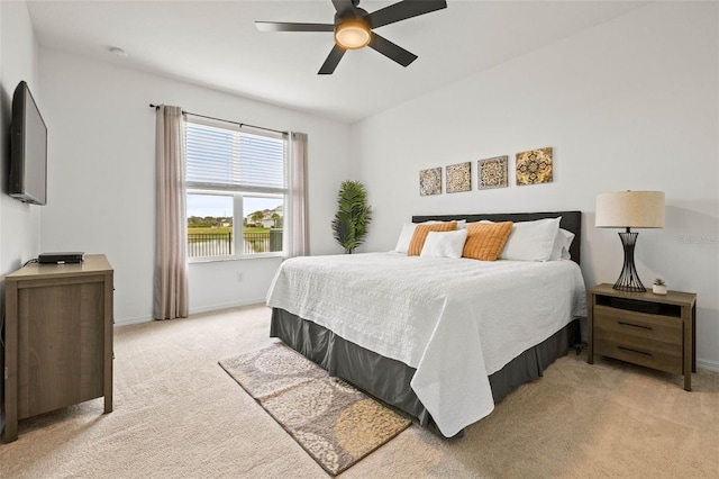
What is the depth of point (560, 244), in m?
3.012
